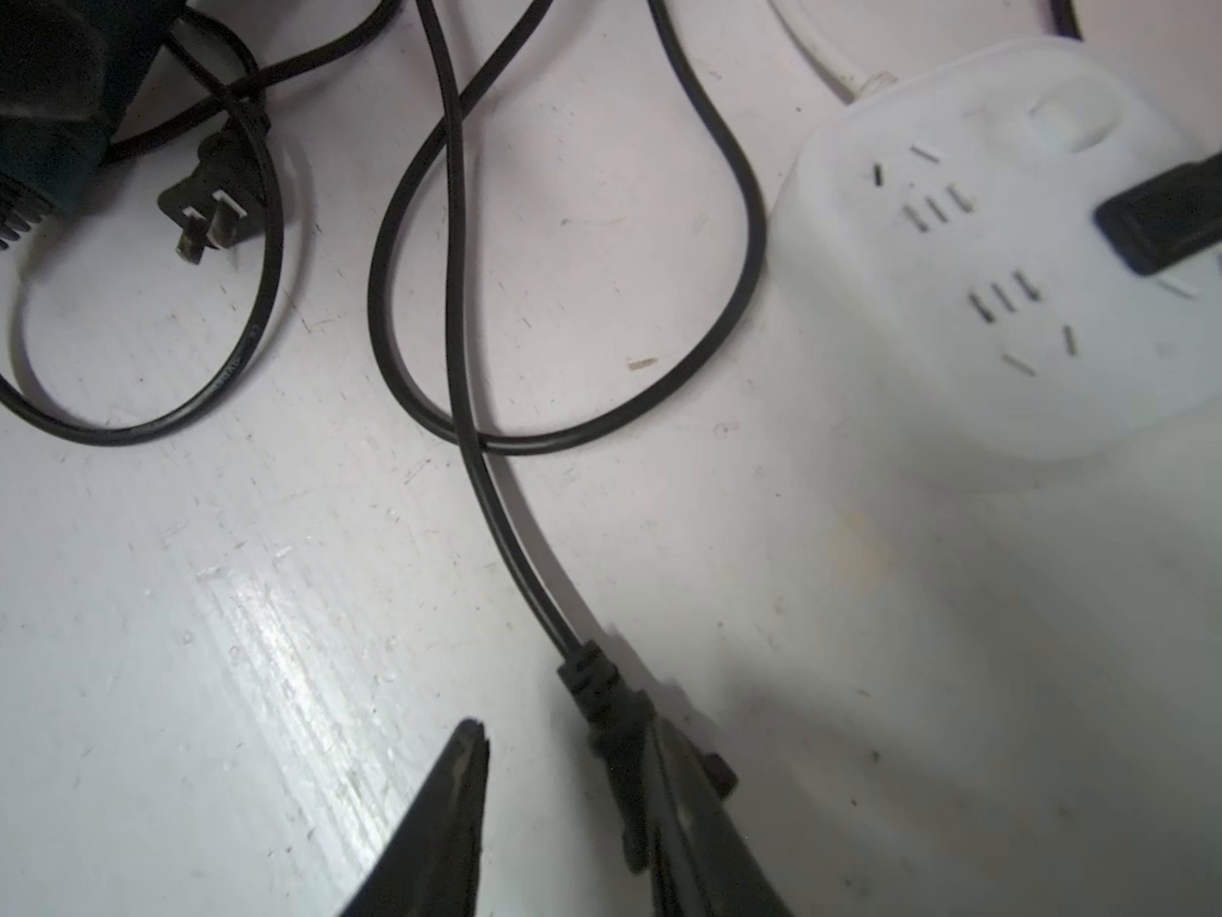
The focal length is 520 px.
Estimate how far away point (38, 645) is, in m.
0.135
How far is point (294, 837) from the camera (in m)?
0.120
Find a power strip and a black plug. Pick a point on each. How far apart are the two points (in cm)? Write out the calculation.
Power strip: at (987, 382), depth ≈ 11.1 cm
Black plug: at (602, 703), depth ≈ 11.1 cm
Gap in the image plane ≈ 10.5 cm
Depth gap = 11.1 - 11.1 = 0.0 cm
Straight-line distance = √(gap in the image plane² + depth gap²) = √(10.5² + 0.0²) = 10.5 cm
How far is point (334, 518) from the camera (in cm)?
14.0
